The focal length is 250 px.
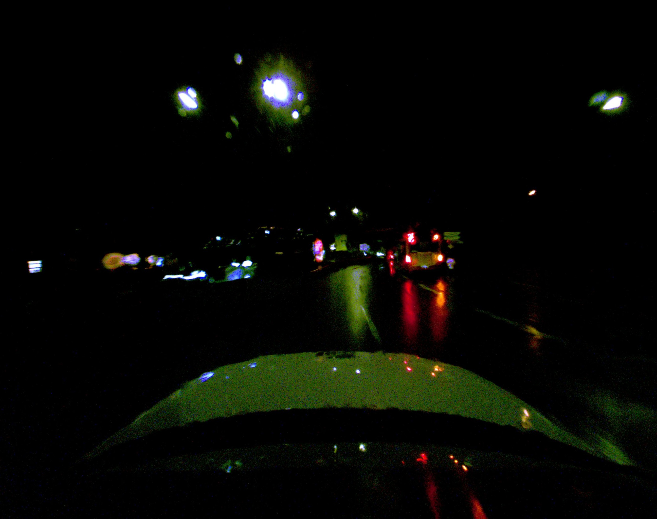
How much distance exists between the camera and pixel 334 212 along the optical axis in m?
45.7

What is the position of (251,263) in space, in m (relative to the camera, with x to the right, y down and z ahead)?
(-9.52, 0.61, 28.67)

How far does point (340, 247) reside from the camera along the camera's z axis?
4630 centimetres

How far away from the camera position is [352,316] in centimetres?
626

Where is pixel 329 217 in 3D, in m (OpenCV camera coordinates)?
(-0.60, -7.52, 45.81)

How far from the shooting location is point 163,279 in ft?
63.8

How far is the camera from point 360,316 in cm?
621

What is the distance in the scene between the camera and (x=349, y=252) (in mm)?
46099

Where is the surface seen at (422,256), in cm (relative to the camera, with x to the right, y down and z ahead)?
(654, -13, 1803)

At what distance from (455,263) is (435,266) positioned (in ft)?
15.8

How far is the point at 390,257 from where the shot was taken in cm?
5591

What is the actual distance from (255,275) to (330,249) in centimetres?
2734

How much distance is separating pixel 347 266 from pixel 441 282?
28811mm

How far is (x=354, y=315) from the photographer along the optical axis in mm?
6351

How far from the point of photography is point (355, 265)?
4599cm
